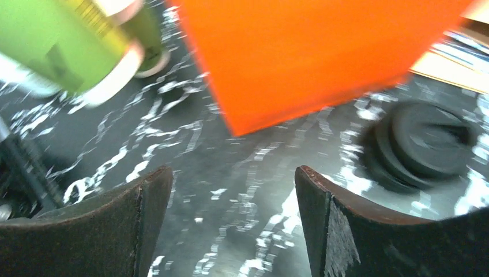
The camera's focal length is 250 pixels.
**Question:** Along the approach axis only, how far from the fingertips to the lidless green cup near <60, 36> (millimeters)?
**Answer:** 57

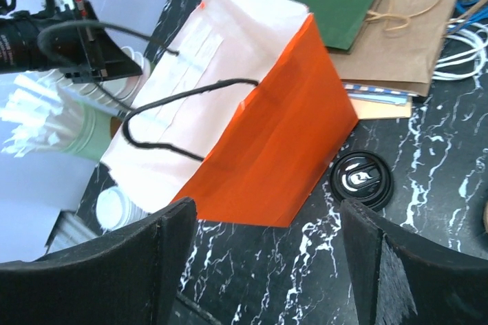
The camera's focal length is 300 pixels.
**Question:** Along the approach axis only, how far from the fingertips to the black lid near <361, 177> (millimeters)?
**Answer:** 173

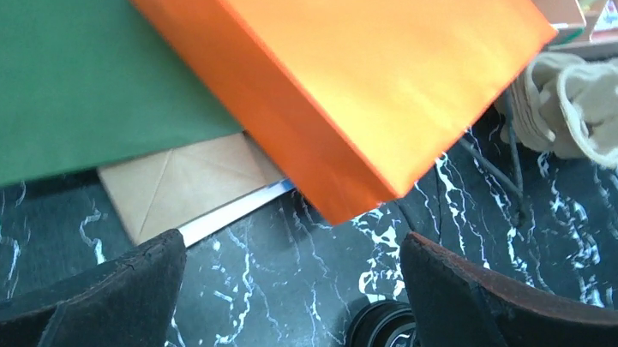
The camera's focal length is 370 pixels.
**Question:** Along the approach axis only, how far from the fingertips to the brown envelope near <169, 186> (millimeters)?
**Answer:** 112

